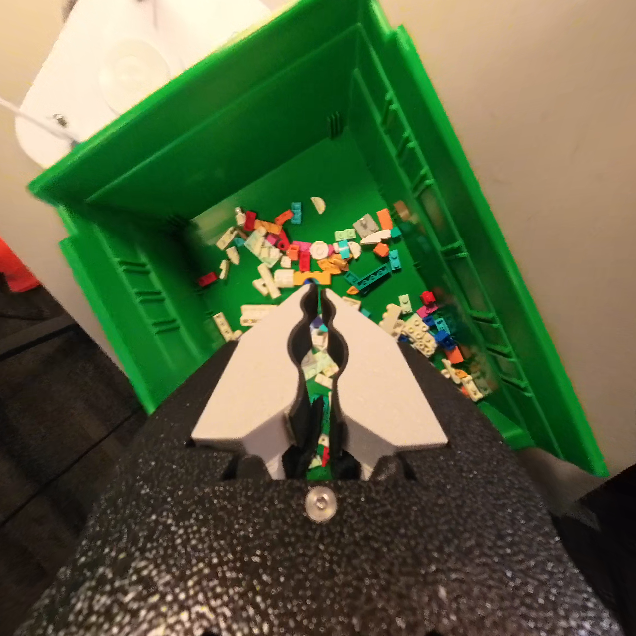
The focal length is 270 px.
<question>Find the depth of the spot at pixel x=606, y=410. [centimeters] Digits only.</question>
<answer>22.8</answer>
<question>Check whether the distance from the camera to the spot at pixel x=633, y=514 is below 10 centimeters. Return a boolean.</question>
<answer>false</answer>
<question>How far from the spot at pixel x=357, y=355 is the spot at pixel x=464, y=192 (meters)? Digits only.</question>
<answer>0.105</answer>
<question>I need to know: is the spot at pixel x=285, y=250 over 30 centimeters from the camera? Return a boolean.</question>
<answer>false</answer>
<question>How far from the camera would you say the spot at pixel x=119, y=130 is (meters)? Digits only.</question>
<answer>0.143</answer>
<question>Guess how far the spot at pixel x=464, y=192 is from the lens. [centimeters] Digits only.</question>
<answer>13.2</answer>
